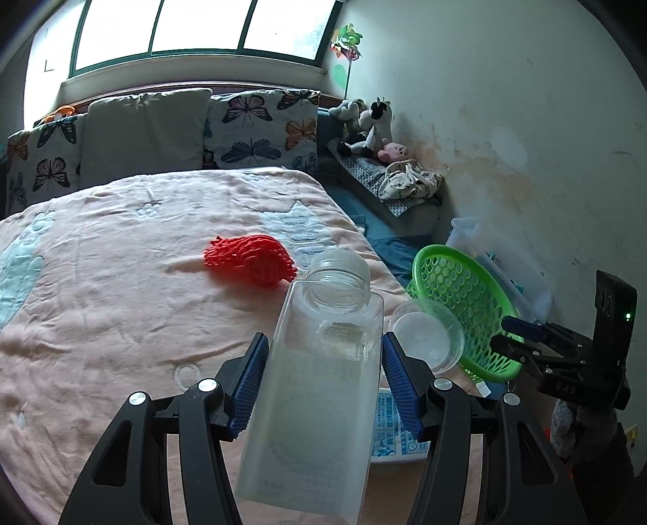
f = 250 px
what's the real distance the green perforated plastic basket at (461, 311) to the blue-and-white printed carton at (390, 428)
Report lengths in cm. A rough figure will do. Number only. 42
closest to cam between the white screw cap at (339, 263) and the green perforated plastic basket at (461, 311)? white screw cap
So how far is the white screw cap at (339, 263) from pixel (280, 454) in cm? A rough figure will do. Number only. 10
